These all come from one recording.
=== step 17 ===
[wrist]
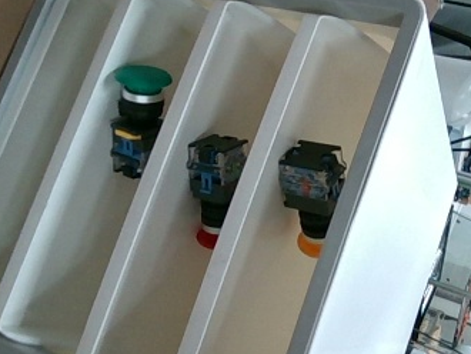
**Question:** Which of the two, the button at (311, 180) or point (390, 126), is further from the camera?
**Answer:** button at (311, 180)

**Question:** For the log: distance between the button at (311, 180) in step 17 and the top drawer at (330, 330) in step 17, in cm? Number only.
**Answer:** 9.6

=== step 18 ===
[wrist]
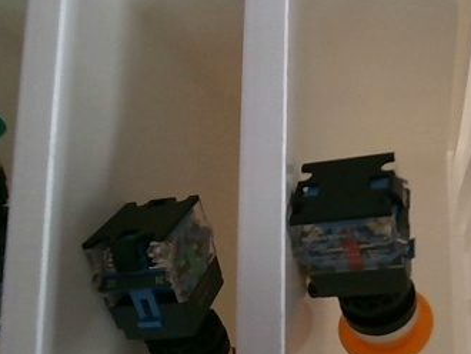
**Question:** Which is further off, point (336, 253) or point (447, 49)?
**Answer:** point (447, 49)

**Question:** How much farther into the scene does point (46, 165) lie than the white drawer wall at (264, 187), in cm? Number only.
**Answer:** 2.6

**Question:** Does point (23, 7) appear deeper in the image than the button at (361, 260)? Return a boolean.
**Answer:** true

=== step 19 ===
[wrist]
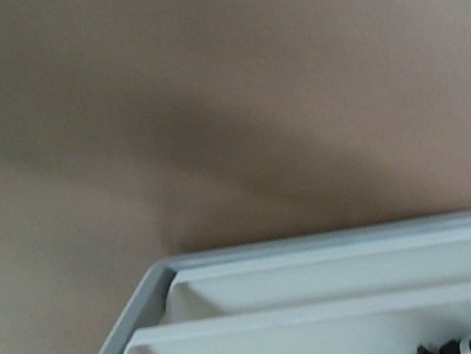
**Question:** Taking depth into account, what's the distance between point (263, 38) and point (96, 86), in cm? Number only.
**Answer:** 10.4

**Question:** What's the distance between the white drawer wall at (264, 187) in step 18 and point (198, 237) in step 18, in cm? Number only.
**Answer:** 6.4

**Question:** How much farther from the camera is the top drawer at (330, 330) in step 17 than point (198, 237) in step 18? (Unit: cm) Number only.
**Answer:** 10.9

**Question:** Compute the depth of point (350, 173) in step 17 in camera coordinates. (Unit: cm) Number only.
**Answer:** 29.7

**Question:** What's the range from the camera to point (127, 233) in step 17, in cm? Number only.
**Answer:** 35.9

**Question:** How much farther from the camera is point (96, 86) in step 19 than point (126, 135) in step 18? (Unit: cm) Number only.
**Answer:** 14.0

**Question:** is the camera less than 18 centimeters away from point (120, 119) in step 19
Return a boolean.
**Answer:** false

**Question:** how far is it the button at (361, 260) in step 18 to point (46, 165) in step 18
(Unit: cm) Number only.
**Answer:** 9.2

